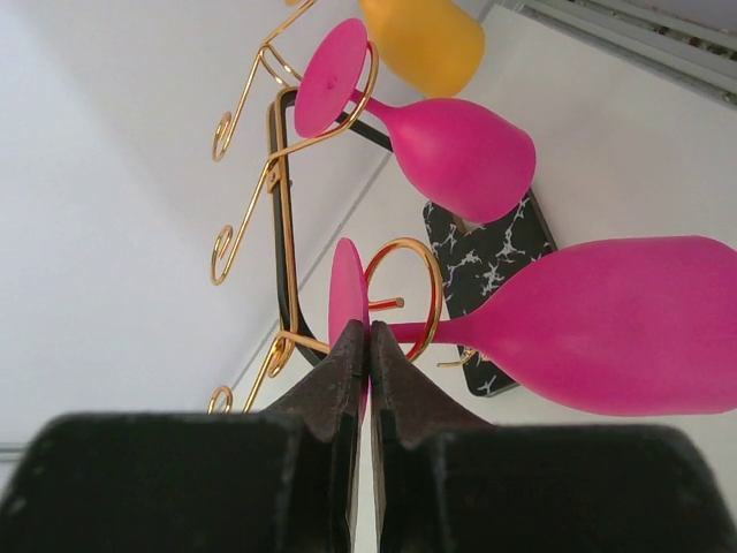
the depth at point (515, 25)? Answer in inches. Roughly is fine.
About 23in.
the depth at point (415, 335)? Answer in inches. Roughly is fine.
About 7in.
the depth at point (280, 233)? Answer in inches. Roughly is fine.
About 12in.
the depth at point (679, 383)? Answer in inches. Roughly is fine.
About 7in.
the depth at point (447, 302)? Answer in inches. Roughly is fine.
About 21in.
the depth at point (257, 323)? Answer in inches. Roughly is fine.
About 36in.
Between point (280, 233) and point (415, 335), how far is it? Answer in inches. Roughly is fine.
6in
Estimate the camera's range to point (603, 78). Answer in inches. Roughly is fine.
It's roughly 18in from the lens.
